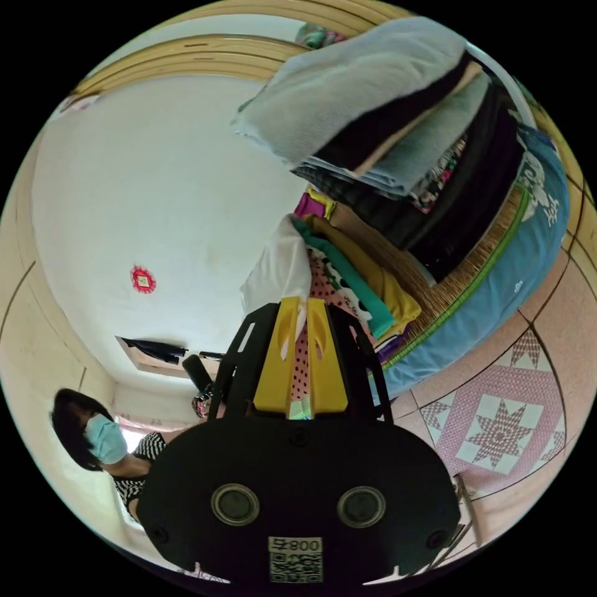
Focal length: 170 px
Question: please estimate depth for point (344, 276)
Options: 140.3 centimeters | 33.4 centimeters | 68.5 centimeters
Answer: 33.4 centimeters

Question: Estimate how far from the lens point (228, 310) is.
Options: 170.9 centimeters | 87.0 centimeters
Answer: 170.9 centimeters

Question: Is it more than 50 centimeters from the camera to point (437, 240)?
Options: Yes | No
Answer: No

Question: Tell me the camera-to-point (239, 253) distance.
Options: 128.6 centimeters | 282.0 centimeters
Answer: 128.6 centimeters

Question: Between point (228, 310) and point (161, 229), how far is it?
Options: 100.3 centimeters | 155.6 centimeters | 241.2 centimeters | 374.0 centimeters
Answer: 100.3 centimeters

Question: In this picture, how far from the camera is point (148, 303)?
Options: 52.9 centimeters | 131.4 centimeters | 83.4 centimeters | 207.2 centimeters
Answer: 131.4 centimeters

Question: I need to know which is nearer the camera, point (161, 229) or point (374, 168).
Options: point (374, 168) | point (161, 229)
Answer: point (374, 168)

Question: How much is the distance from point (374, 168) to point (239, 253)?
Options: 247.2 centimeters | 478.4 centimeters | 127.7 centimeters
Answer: 127.7 centimeters

